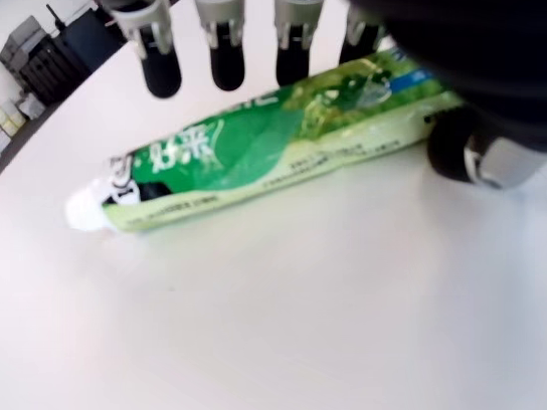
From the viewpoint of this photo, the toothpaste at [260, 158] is 132 mm away.
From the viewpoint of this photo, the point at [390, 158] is 131 mm away.
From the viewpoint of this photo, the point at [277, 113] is 129 mm away.
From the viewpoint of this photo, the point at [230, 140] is 134 mm away.
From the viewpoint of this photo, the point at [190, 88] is 247 mm away.
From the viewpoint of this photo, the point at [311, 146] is 126 mm away.
